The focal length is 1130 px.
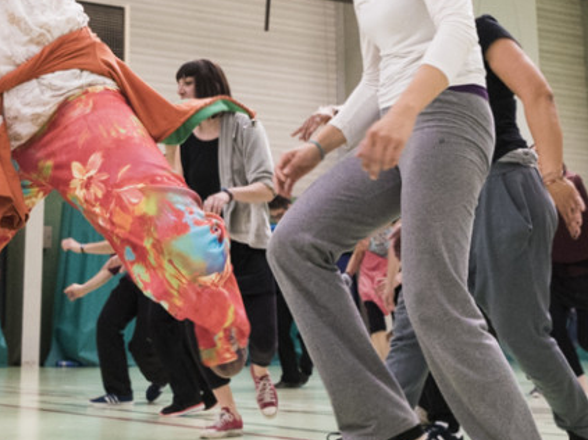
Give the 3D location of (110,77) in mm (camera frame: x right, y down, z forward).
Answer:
(-313, -243, 1906)

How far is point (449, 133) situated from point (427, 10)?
314 millimetres

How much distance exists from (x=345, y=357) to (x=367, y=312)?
206 inches

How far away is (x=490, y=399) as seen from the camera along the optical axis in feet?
8.15

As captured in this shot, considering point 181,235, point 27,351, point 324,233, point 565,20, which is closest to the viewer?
point 181,235

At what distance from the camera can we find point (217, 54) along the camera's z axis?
45.7ft

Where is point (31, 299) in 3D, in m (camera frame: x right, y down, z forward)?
(-2.79, 0.83, 12.04)

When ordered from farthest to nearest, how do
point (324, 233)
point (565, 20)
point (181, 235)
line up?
point (565, 20)
point (324, 233)
point (181, 235)

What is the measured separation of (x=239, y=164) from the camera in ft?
16.9

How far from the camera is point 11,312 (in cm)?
1223

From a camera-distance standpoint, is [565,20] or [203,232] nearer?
[203,232]

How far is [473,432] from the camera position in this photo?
8.34 feet

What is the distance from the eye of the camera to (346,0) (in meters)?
15.0

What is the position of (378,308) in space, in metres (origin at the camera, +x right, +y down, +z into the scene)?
(0.59, 0.61, 8.03)

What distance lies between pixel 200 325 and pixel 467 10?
3.39ft

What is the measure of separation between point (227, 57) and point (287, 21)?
1.06m

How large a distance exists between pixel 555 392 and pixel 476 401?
2.71 feet

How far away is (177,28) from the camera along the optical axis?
1356 centimetres

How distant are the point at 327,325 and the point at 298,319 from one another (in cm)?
8

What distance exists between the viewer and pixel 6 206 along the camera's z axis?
1816mm

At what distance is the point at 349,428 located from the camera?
9.62ft

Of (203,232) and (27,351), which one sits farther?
(27,351)
